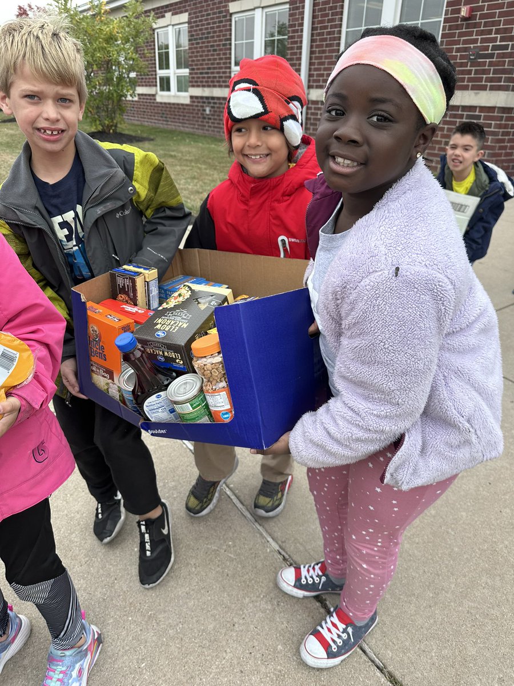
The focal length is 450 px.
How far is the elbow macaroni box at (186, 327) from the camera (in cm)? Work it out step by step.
Opposite edges: (199, 284), (157, 367)
Actual size ≈ 27.9 cm
Apparent size = √((199 - 157)² + (367 - 284)²) = 93 px
Distance = focal length · actual size / apparent size = 450 · 27.9 / 93 = 135.0 cm
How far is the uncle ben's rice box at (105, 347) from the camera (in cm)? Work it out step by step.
Opposite edges: (111, 310), (111, 397)
Actual size ≈ 27.5 cm
Apparent size = 397 - 310 = 87 px
Distance = focal length · actual size / apparent size = 450 · 27.5 / 87 = 142.2 cm
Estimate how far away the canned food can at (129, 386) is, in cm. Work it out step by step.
Opposite edges: (127, 365), (134, 412)
Actual size ≈ 14.5 cm
Apparent size = √((134 - 127)² + (412 - 365)²) = 48 px
Distance = focal length · actual size / apparent size = 450 · 14.5 / 48 = 135.9 cm
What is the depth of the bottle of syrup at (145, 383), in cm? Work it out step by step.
Opposite edges: (131, 333), (162, 422)
Actual size ≈ 28.3 cm
Apparent size = √((162 - 131)² + (422 - 333)²) = 94 px
Distance = focal length · actual size / apparent size = 450 · 28.3 / 94 = 135.5 cm
